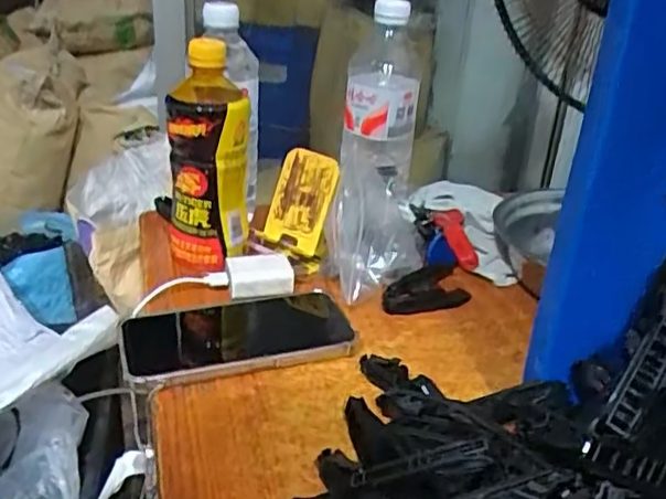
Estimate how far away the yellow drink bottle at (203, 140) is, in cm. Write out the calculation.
Edge pixels: (207, 37), (207, 272)
True size: about 20.2 cm
Size in the image = 272 - 37 = 235 px
Focal length: about 670 px
Depth = focal length * true size / size in the image = 670 * 20.2 / 235 = 57.6 cm
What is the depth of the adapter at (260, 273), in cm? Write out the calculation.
Edge pixels: (228, 279), (294, 273)
True size: about 5.7 cm
Size in the image = sqrt((294 - 228)^2 + (279 - 273)^2) = 66 px
Depth = focal length * true size / size in the image = 670 * 5.7 / 66 = 57.9 cm
